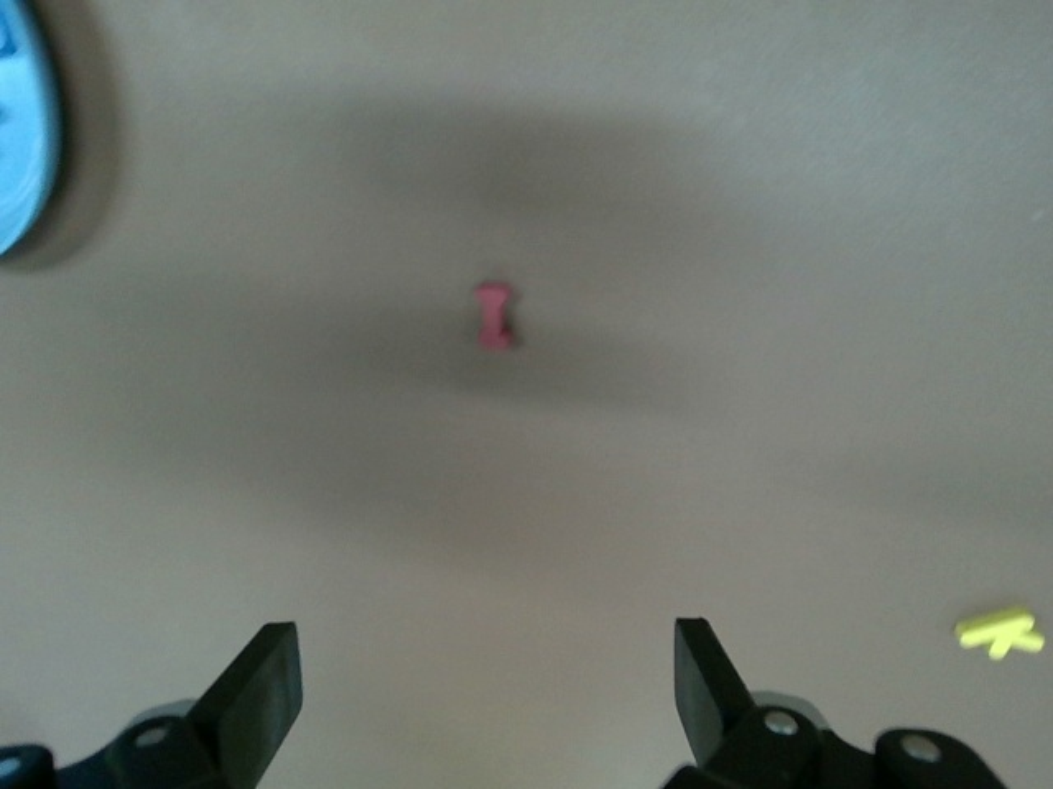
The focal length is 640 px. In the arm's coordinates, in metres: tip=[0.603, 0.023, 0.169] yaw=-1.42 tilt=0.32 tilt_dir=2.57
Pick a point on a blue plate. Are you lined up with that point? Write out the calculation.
Blue plate: at (30, 127)
Going straight down, the gripper lands at: (579, 398)
Gap right in the picture ≈ -0.276 m
Gap up in the picture ≈ 0.132 m
Picture right, in the arm's axes = (cos(yaw), sin(yaw)) = (cos(-1.42), sin(-1.42)) = (0.150, -0.989)
Picture up, in the arm's axes = (-sin(yaw), cos(yaw)) = (0.989, 0.150)
Move = gap right × picture right + gap up × picture up = -0.276 × (0.150, -0.989) + 0.132 × (0.989, 0.150) = (0.089, 0.293) m
Goal = tip + move = (0.603, 0.023) + (0.089, 0.293) = (0.692, 0.316) m
Length of the move = √(0.089² + 0.293²) = 0.306 m
Lined up (within 0.02 m)? 0.306 ≥ 0.02, so no
